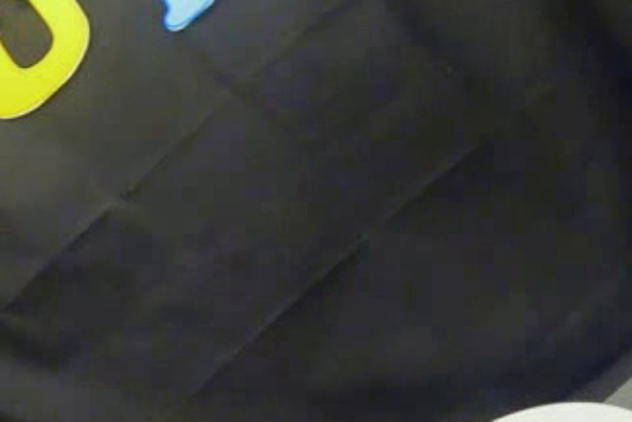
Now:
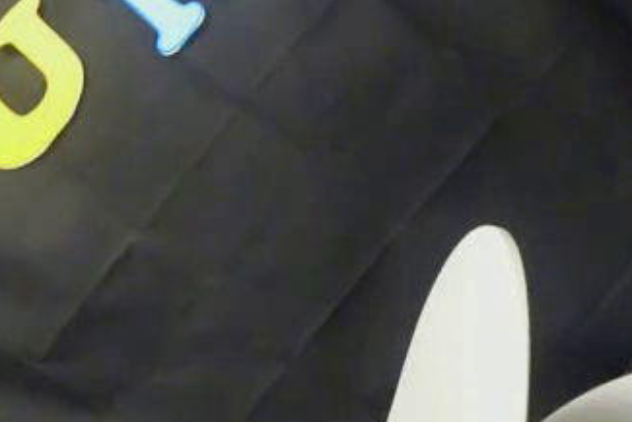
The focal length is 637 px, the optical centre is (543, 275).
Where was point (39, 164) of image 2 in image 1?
[31, 118]
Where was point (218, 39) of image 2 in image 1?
[224, 22]
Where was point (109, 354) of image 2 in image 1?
[71, 318]
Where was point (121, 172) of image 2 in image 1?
[110, 141]
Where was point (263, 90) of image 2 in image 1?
[261, 80]
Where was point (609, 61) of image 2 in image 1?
[602, 95]
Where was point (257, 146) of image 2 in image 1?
[245, 135]
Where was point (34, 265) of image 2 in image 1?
[12, 220]
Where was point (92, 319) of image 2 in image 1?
[59, 281]
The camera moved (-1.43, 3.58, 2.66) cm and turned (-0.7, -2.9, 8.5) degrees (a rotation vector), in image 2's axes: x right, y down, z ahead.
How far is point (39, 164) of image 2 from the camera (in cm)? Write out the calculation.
Match in image 1: (31, 118)
Lens distortion: too large to triangulate
Depth ≈ 84.5 cm
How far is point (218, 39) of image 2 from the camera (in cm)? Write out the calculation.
Match in image 1: (224, 22)
Lens distortion: too large to triangulate
Depth ≈ 92.7 cm
